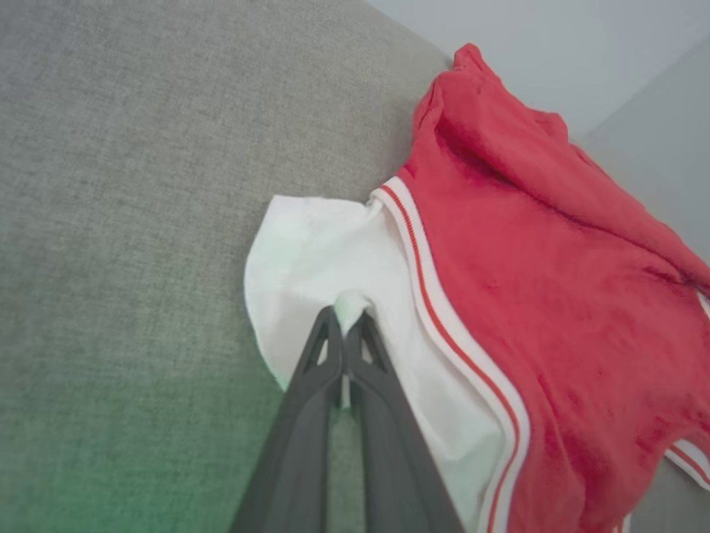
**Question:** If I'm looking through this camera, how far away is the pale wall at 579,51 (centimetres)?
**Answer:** ~55.4 cm

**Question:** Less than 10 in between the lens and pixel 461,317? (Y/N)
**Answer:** Y

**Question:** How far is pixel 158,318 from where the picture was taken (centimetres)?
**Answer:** ~10.8 cm

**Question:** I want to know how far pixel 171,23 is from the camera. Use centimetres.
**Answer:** ~16.0 cm

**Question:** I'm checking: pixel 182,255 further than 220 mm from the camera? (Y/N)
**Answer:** N

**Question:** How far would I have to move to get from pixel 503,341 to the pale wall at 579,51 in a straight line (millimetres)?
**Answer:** ~610 mm

